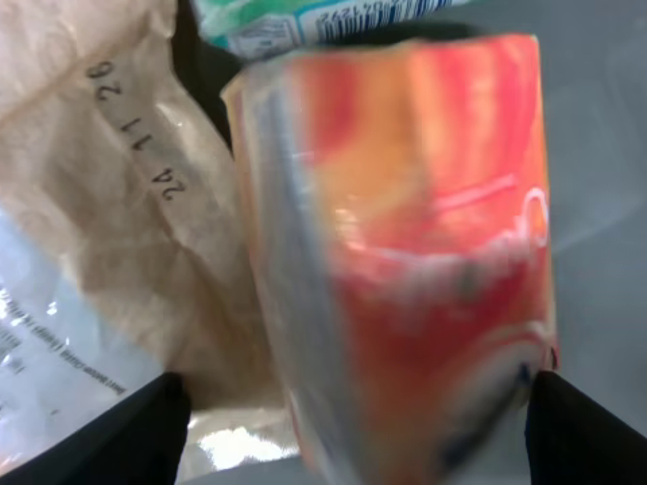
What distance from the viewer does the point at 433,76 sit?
0.220 feet

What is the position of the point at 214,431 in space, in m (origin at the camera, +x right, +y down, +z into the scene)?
(-0.023, 0.041, 0.095)

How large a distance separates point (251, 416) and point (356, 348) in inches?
1.35

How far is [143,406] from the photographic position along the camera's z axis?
0.259 feet

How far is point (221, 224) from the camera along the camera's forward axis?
87mm

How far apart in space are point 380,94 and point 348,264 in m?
0.027

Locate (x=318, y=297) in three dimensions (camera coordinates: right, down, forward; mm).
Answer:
(-1, 9, 74)

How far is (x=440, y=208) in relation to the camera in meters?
0.071

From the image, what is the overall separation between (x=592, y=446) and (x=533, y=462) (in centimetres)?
1.1

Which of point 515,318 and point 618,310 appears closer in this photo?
point 515,318

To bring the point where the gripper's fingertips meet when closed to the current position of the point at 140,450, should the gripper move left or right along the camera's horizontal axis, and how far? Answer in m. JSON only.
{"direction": "left", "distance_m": 0.034}

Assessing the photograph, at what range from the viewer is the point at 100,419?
0.240 ft

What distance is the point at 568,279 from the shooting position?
0.099 meters

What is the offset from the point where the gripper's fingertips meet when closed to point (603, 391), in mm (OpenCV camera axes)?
(67, 3, 9)

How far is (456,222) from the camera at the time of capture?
7.2cm

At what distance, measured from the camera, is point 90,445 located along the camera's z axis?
6.6cm

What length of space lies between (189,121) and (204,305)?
3.6 centimetres

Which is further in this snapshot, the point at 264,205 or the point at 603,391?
the point at 603,391

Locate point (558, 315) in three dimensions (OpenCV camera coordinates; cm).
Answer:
(5.5, 1.7, 10.1)

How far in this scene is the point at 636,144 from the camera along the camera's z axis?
0.091 metres

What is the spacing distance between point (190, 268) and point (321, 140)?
3.8 centimetres

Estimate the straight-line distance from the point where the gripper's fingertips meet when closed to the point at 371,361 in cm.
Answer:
2.4
